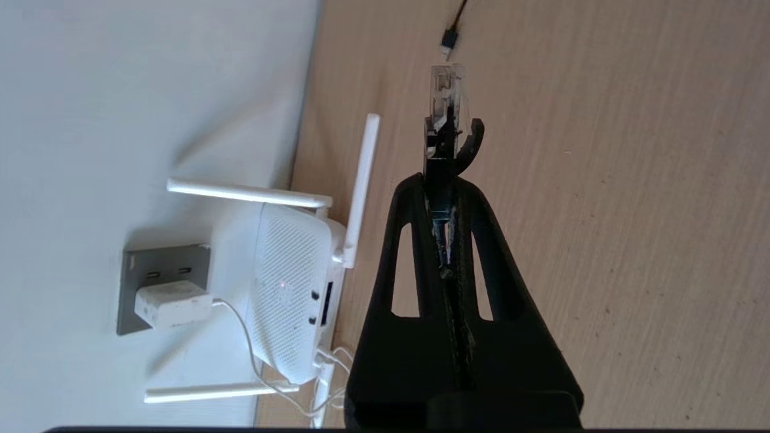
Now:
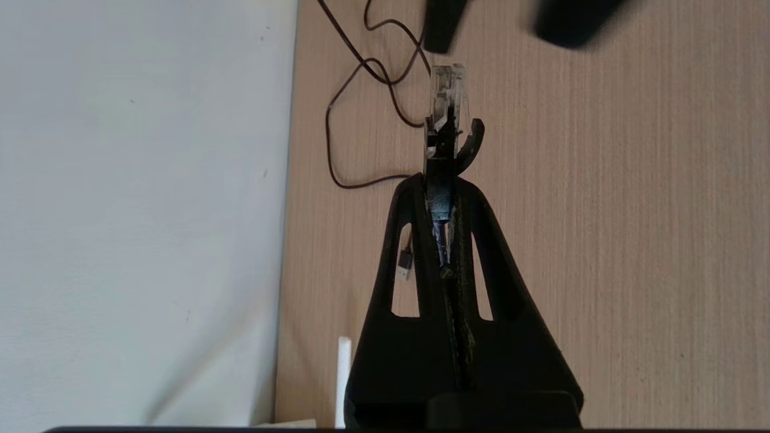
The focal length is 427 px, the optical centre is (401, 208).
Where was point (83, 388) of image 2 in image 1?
[117, 97]
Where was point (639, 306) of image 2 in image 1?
[689, 91]
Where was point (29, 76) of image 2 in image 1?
out of view
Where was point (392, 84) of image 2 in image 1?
out of view
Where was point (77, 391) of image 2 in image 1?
[111, 98]
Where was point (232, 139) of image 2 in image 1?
out of view
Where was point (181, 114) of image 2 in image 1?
out of view
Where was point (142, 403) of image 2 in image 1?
[172, 134]
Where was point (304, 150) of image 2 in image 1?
out of view
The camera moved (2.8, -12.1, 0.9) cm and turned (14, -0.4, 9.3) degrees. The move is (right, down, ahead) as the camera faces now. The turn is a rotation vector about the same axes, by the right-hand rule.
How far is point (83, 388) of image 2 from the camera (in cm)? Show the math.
Same point in image 1: (117, 97)
Lens distortion: small
Without the rotation = (117, 97) rotated by (-14, 0.4, -9.3) degrees = (121, 249)
Shift in y = 249 − 388 = -139 px
Pixels from centre = 249 − 208 = 41 px
Depth = (focal length × move down − pixels from centre × move ahead) ÷ shift = (427 × (-12.1) − 41 × 0.9) ÷ (-139) = (-5166.7 − 36.9) ÷ (-139) = -5203.6 ÷ (-139) = 37.4 cm
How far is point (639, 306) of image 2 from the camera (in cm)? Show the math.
Same point in image 1: (689, 91)
Lens distortion: small
Without the rotation = (689, 91) rotated by (-14, 0.4, -9.3) degrees = (666, 155)
Shift in y = 155 − 306 = -151 px
Pixels from centre = 155 − 208 = -53 px
Depth = (focal length × move down − pixels from centre × move ahead) ÷ shift = (427 × (-12.1) − (-53) × 0.9) ÷ (-151) = (-5166.7 − (-47.7)) ÷ (-151) = -5119 ÷ (-151) = 33.9 cm
